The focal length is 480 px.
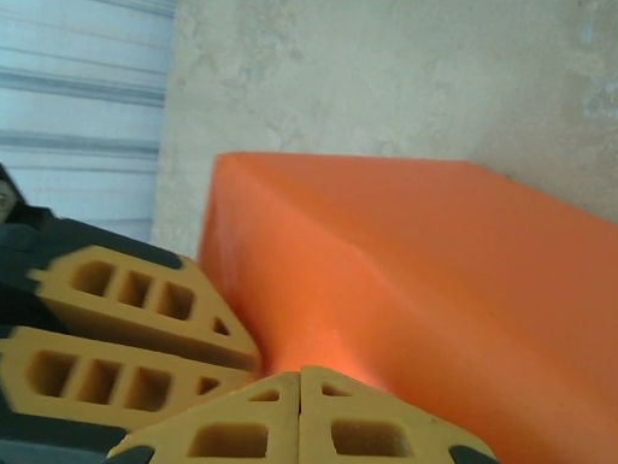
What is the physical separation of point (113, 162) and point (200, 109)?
0.622 ft

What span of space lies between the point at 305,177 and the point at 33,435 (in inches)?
3.80

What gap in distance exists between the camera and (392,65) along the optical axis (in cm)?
29.6

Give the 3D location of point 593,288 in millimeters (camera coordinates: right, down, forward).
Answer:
(72, 14, 120)

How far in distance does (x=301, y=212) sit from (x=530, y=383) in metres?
0.07

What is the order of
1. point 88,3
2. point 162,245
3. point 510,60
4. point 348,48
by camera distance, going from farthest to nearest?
point 162,245
point 88,3
point 348,48
point 510,60

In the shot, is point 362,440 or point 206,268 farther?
point 206,268

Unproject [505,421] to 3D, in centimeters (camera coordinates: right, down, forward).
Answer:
(3.3, 3.2, 8.1)

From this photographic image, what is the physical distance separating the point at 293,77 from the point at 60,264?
290 millimetres

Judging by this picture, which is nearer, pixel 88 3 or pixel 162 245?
pixel 88 3

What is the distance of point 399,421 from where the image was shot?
0.07m

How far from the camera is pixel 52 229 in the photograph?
13.4 cm

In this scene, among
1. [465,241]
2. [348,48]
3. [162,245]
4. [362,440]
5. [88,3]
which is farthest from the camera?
[162,245]

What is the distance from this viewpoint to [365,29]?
0.31 meters

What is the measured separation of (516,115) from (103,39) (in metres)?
0.52

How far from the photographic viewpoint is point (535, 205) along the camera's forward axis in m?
0.19

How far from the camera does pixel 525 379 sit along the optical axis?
0.08m

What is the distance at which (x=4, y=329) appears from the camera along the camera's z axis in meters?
0.11

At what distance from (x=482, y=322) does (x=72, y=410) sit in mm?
92

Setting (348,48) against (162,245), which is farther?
(162,245)

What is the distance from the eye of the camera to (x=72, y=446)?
0.343 ft

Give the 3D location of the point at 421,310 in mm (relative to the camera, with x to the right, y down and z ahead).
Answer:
(22, 16, 95)

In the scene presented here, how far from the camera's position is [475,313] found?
0.09 m
